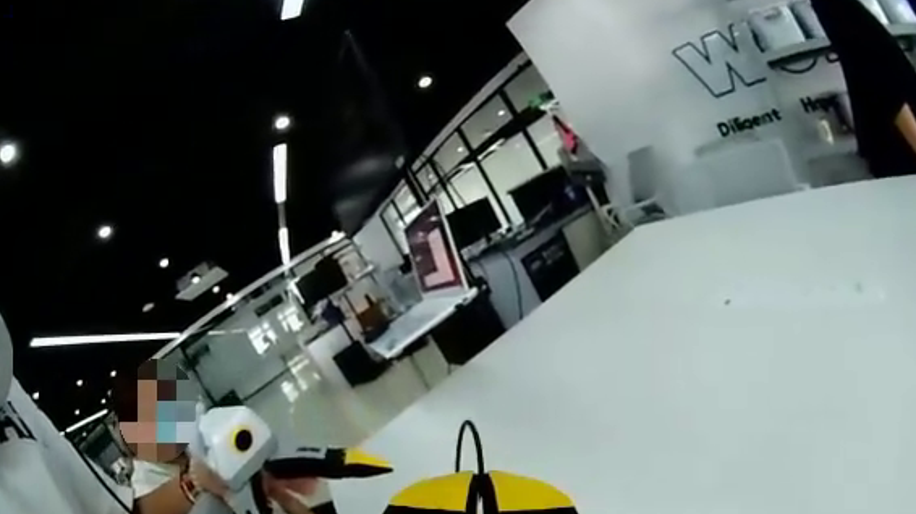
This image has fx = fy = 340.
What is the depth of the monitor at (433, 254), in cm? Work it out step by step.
Physical size ≈ 22.3 cm
Opposite edges: (419, 212), (445, 290)
Size in the image = √((445 − 419)² + (290 − 212)²) = 82 px
Distance from the camera = focal length × physical size / size in the image = 340 × 22.3 / 82 = 92.5 cm
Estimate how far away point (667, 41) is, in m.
1.497
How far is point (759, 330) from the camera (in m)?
0.322
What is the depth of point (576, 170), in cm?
231.5
